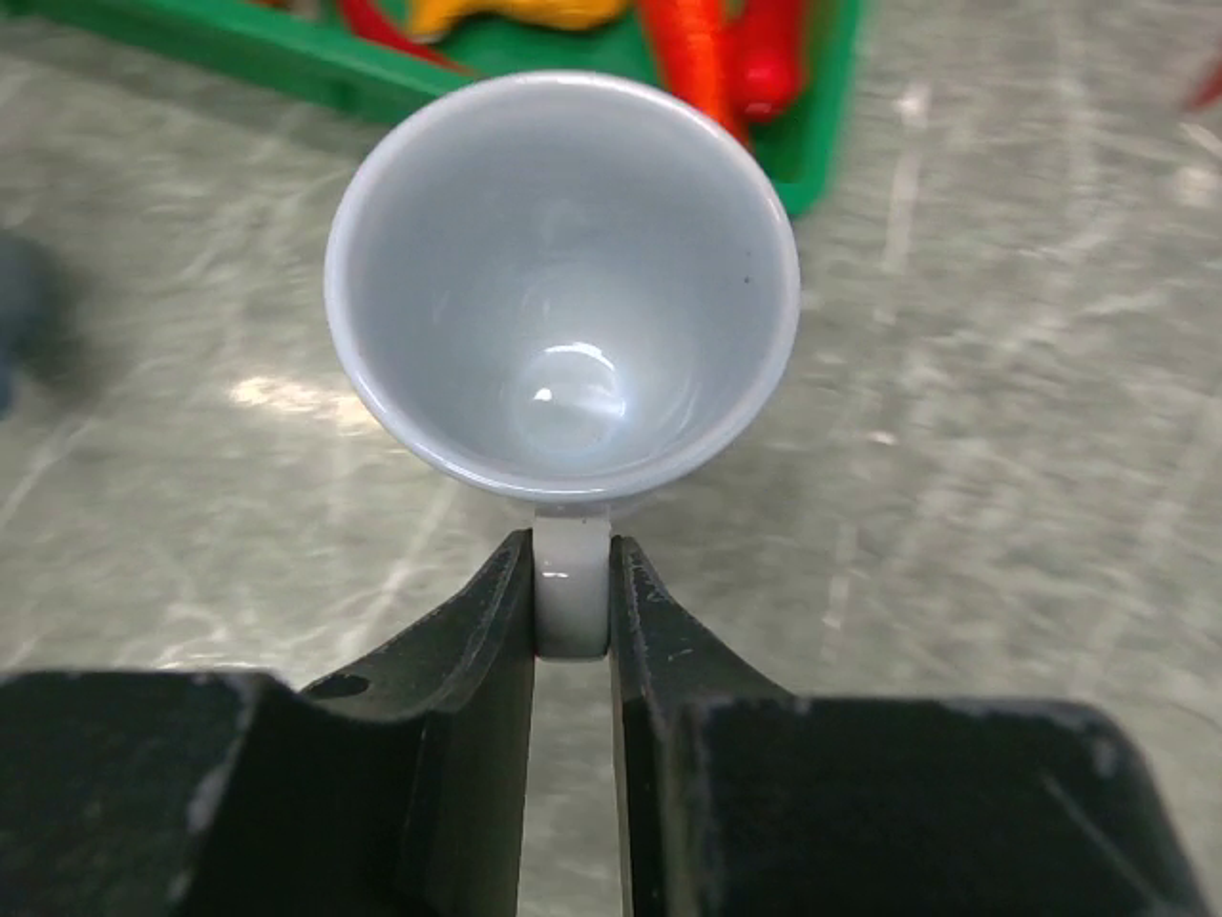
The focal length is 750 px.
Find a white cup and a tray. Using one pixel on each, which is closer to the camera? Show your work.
White cup: at (562, 258), depth ≈ 16.7 cm
Tray: at (316, 62), depth ≈ 25.5 cm
Compare the depths: 16.7 < 25.5
Closer: white cup
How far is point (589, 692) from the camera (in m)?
0.303
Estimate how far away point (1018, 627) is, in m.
0.335
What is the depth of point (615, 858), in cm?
29.8
